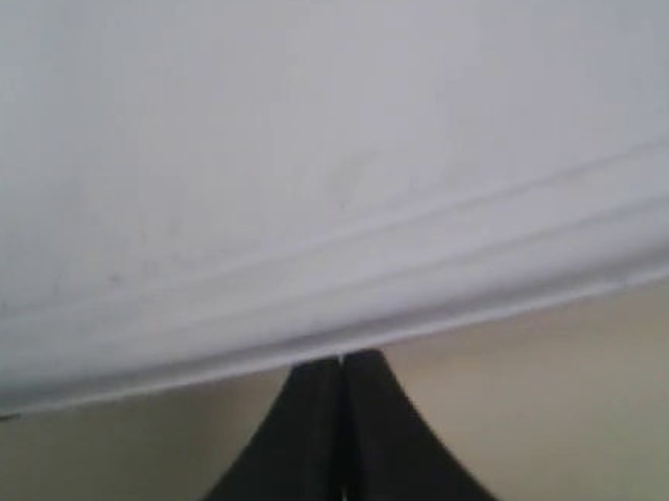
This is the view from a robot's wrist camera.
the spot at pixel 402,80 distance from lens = 17cm
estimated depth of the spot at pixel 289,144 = 17cm
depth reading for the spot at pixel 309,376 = 11cm
